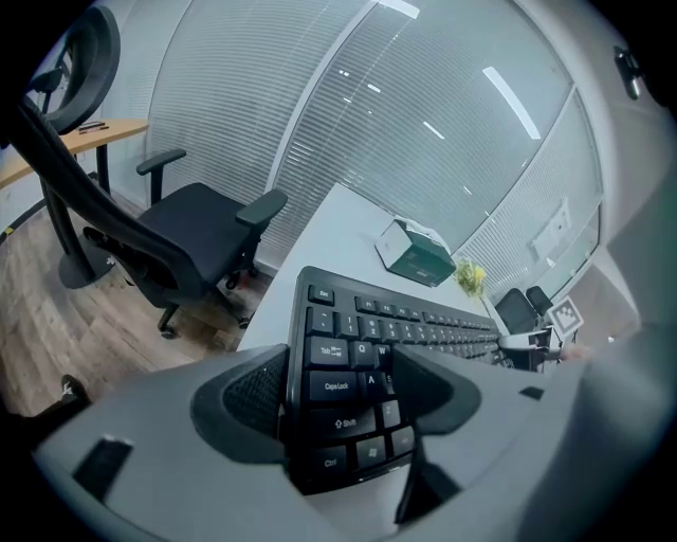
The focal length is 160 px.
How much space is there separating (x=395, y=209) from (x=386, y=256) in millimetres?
548

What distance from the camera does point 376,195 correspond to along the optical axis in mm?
700

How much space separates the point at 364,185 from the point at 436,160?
0.35 m

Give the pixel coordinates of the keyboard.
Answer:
(360, 371)

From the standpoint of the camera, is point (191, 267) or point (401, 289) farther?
point (191, 267)

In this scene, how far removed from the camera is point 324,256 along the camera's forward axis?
225mm

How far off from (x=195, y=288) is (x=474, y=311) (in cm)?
88.3

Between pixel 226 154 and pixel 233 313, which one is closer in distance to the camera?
pixel 226 154

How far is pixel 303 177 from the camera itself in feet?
2.21

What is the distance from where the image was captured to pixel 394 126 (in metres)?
0.51

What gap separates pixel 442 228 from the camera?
0.75 m

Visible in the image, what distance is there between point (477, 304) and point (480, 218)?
0.55 meters

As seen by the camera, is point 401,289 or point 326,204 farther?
point 326,204

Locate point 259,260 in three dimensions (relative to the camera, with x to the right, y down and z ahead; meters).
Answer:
(-0.543, -0.060, 1.014)

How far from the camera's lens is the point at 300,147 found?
59.2 centimetres

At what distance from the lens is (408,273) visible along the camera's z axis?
11.46 inches

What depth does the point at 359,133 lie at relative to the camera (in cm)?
54.4

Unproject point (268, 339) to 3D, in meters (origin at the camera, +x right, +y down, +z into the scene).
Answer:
(-0.058, 0.056, 0.117)
